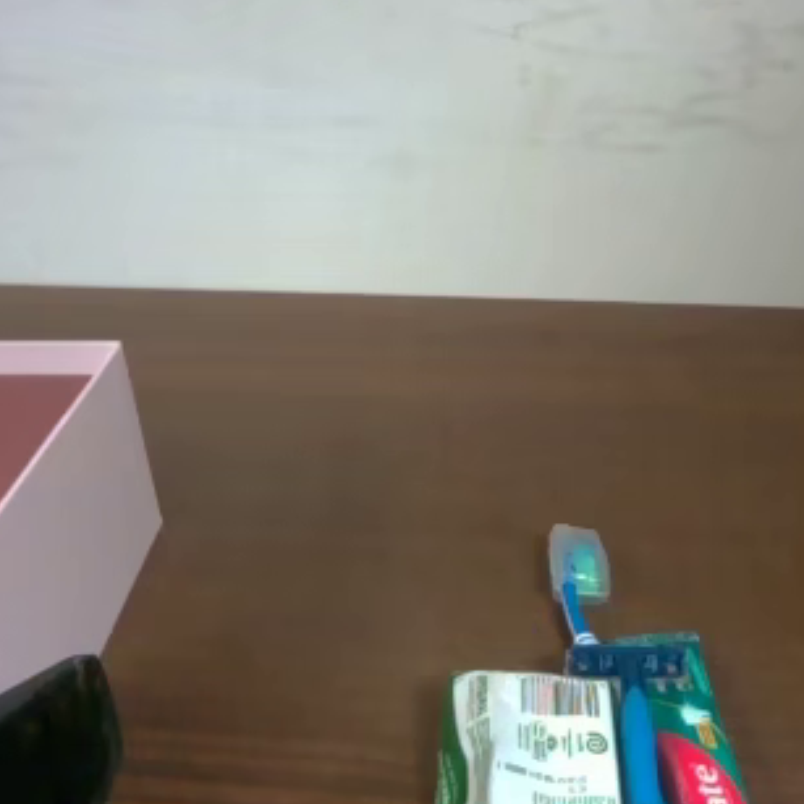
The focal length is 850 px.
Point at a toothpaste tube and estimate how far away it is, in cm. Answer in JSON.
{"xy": [703, 786], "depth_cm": 25.6}
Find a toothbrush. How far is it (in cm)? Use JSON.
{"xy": [621, 663], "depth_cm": 29.1}
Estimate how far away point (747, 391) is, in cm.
51.6
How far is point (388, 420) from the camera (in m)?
0.474
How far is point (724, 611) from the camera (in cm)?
35.0
